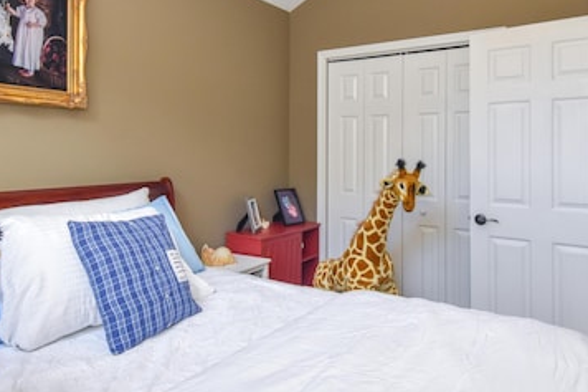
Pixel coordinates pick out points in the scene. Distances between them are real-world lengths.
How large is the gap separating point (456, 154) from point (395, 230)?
692 mm

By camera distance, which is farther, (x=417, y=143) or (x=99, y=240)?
(x=417, y=143)

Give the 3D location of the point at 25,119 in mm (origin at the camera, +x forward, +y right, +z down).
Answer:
(2055, -1223, -350)

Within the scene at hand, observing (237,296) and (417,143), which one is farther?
(417,143)

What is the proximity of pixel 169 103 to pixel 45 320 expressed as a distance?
1604 mm

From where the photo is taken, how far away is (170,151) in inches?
110

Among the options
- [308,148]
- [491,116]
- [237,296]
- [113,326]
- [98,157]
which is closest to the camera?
[113,326]

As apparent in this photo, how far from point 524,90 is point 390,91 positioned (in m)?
0.93

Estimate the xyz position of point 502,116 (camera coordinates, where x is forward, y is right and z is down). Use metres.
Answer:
(2.78, 1.23, -0.48)

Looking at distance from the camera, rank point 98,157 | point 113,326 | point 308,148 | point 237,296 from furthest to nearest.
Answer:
point 308,148 > point 98,157 > point 237,296 > point 113,326

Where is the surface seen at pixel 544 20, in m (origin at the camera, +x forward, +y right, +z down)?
(2.82, 1.52, -1.07)

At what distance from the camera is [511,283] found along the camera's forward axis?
2.85 m

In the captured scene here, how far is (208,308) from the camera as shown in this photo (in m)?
1.79

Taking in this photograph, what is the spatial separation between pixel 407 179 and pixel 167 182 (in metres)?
1.35

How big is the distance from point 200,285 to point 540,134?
6.72 feet

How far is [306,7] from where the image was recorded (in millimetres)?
3667

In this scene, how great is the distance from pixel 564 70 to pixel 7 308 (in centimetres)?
282

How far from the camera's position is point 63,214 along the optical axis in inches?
69.6

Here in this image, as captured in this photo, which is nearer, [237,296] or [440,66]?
[237,296]

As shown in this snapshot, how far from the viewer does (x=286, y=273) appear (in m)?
3.35

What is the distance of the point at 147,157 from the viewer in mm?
2652

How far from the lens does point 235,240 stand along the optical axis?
3.13m

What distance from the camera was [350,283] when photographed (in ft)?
8.71
